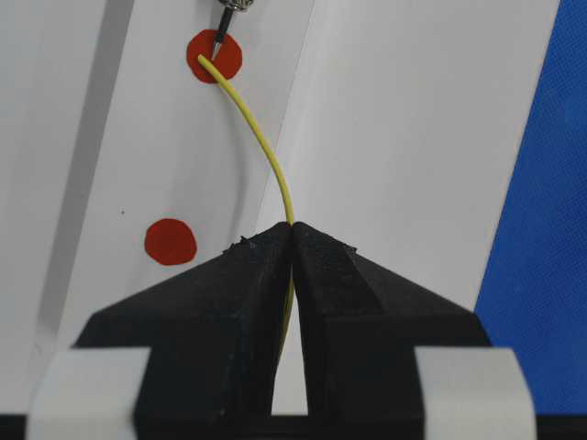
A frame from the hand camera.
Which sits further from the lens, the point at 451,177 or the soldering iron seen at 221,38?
The point at 451,177
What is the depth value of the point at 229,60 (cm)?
Approximately 18.5 centimeters
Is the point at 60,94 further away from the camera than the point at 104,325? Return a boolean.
True
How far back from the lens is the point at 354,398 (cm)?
Approximately 6.5 centimeters
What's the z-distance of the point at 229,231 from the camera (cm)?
Approximately 19.4 centimeters
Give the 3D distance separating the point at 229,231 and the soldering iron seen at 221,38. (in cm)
Approximately 6.2 centimeters
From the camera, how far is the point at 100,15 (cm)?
Approximately 20.1 centimeters
